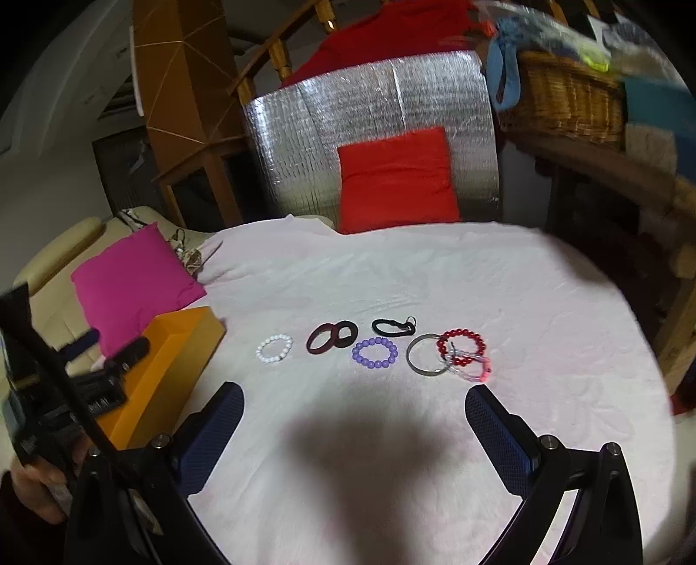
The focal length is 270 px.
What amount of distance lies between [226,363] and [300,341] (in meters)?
0.140

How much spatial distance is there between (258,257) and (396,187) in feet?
1.616

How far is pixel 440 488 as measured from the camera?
0.195 metres

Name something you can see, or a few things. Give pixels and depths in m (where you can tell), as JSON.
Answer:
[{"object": "white bead bracelet", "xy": [274, 349]}, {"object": "black hair tie", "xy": [393, 327]}, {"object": "pink towel-covered table", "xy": [435, 270], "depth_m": 0.494}, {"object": "wicker basket", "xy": [561, 100]}, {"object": "red cushion", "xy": [396, 178], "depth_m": 0.819}, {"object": "purple bead bracelet", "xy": [375, 353]}]

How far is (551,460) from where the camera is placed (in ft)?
0.170

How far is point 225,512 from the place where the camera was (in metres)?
0.201

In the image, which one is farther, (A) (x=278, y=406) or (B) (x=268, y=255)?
(B) (x=268, y=255)

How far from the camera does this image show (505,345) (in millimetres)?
309

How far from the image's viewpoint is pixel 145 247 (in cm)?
65.7

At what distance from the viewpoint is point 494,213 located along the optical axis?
3.009 ft

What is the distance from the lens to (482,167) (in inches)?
32.38

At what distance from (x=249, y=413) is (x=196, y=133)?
1.118 metres

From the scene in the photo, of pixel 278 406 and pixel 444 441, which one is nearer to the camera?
pixel 444 441

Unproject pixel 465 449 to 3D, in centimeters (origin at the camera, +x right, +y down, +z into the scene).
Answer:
(11.1, 14.0, 22.0)

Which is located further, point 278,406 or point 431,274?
point 431,274

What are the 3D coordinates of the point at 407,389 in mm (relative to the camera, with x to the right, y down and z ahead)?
(64, 97, 297)

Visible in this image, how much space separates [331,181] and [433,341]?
3.061 ft

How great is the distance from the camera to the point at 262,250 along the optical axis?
753 millimetres
